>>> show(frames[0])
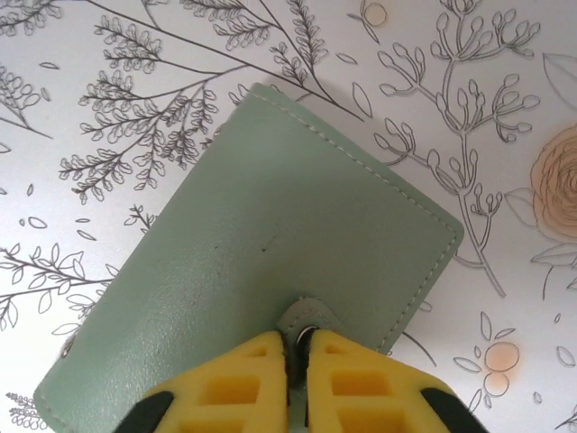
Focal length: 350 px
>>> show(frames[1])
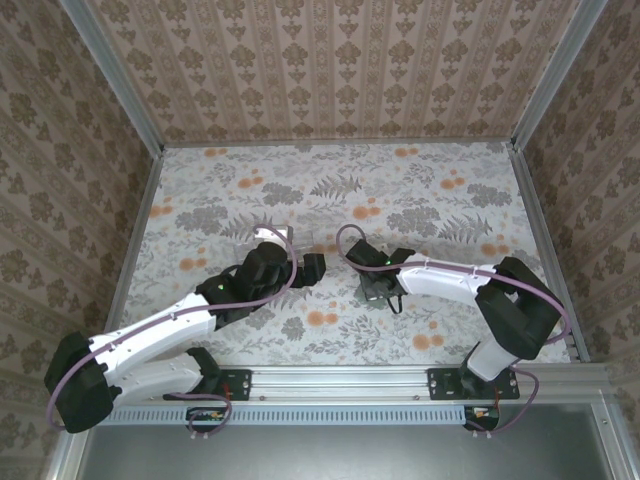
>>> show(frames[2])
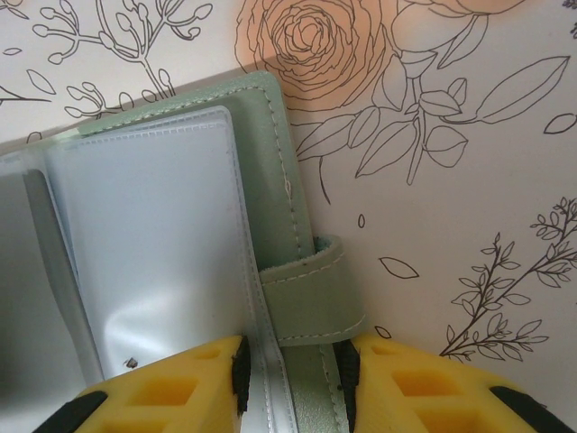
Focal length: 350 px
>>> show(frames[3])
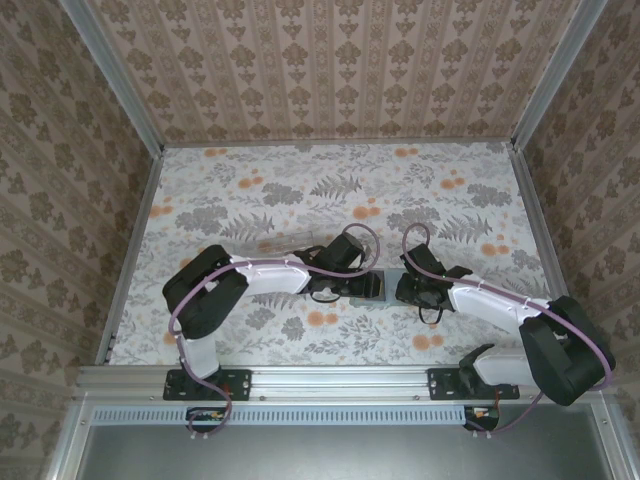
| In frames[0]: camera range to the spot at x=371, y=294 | 10 centimetres |
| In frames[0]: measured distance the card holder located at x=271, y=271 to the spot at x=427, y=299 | 6 centimetres |
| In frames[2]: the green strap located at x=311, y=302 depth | 9 centimetres |
